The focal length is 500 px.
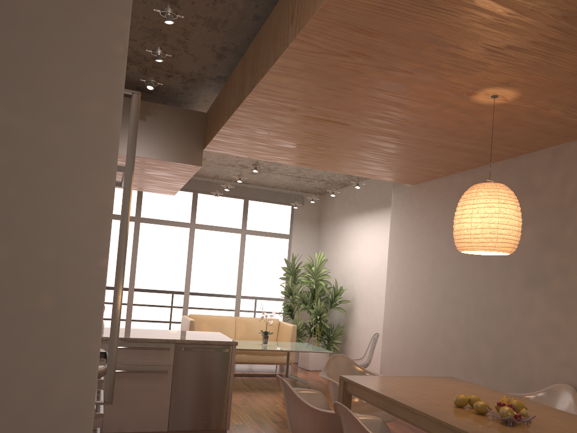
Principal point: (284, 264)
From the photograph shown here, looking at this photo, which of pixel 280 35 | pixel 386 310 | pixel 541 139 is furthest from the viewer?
pixel 386 310

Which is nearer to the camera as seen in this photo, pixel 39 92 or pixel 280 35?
pixel 39 92

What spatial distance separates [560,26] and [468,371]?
337 centimetres

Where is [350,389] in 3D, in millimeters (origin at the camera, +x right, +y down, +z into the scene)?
(472, 899, 3595)

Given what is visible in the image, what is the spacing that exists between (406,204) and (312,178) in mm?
3051

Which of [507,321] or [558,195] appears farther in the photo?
[507,321]

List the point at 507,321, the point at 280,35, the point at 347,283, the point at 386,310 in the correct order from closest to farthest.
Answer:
the point at 280,35 → the point at 507,321 → the point at 386,310 → the point at 347,283

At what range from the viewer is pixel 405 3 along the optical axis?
2.29 m

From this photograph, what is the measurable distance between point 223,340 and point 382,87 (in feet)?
8.53

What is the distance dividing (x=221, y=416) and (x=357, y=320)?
14.6 ft

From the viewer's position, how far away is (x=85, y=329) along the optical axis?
0.90 metres

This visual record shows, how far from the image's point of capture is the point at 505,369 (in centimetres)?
447

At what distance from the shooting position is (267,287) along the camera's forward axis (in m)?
10.1

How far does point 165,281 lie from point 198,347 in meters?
5.16

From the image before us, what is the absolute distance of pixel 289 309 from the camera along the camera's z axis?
9594 mm

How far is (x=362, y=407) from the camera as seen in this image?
4400 millimetres

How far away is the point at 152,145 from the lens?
504 centimetres

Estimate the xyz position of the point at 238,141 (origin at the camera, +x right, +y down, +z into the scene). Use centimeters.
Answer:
(-45, -119, 480)

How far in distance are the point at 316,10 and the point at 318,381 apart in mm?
6079

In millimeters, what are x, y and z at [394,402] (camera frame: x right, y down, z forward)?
(668, 836, 3026)

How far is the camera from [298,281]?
982 cm

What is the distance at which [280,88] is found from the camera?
341 cm
